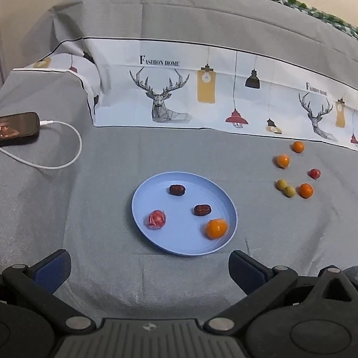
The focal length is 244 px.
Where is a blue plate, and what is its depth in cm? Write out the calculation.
Location: (155, 237)
Edge pixels: (131, 205), (237, 222)
Span in pixels = sqrt((237 - 131)^2 + (222 - 205)^2) = 107 px
True span: about 19.9 cm
Depth = focal length * true span / span in pixels = 244 * 19.9 / 107 = 45.4 cm
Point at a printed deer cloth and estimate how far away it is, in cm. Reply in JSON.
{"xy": [224, 99], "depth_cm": 73.6}
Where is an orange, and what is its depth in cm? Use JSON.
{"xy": [217, 229], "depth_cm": 41.3}
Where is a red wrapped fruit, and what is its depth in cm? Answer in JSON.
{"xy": [157, 219], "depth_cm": 41.7}
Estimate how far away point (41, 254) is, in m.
0.288
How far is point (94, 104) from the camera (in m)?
0.658
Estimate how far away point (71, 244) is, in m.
0.394
